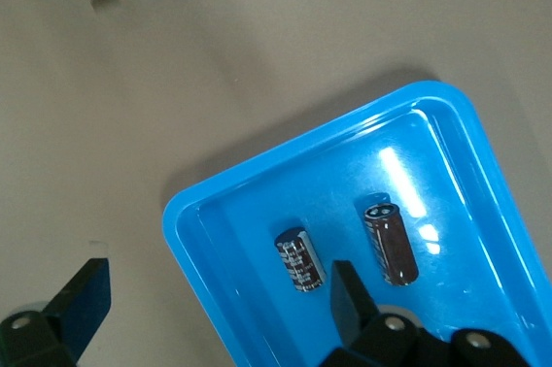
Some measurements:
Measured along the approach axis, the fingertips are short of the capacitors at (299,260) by 14 cm.
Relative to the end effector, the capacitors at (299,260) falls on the right.
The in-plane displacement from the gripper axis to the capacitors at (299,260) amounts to 6 cm to the right and 5 cm down.
